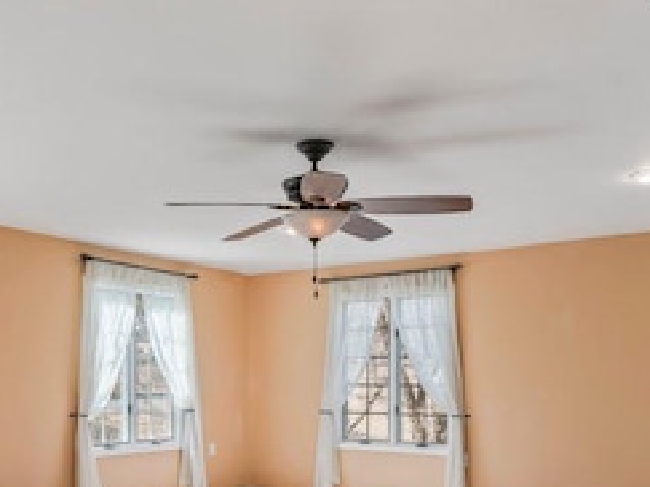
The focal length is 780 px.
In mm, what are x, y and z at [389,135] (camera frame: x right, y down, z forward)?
(314, -538, 4320)

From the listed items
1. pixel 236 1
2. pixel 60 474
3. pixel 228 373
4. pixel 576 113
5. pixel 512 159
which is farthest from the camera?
pixel 228 373

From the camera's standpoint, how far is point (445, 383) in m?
7.65

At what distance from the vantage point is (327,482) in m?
8.13

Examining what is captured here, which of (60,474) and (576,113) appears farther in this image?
(60,474)

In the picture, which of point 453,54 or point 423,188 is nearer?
point 453,54

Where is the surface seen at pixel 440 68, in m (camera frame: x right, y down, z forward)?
(0.46, -0.70, 3.51)

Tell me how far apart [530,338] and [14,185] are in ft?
15.5

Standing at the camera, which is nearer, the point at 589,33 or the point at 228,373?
the point at 589,33

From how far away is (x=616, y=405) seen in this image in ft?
22.7

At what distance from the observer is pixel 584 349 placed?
7132 millimetres

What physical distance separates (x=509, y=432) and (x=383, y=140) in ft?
13.1

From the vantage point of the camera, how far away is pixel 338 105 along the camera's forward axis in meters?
3.87

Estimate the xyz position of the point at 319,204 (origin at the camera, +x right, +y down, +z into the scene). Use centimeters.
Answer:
(-5, -18, 431)

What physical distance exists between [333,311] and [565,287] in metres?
2.36

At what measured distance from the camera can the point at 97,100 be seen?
3.71 m

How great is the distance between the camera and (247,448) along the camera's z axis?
887cm

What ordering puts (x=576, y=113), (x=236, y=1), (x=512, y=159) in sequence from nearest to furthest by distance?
(x=236, y=1) < (x=576, y=113) < (x=512, y=159)

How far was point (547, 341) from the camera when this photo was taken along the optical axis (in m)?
7.31

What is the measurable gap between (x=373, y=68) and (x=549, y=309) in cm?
448

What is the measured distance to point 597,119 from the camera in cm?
419

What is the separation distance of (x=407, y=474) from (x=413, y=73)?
5.31 meters

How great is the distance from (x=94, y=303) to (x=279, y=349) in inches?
98.3
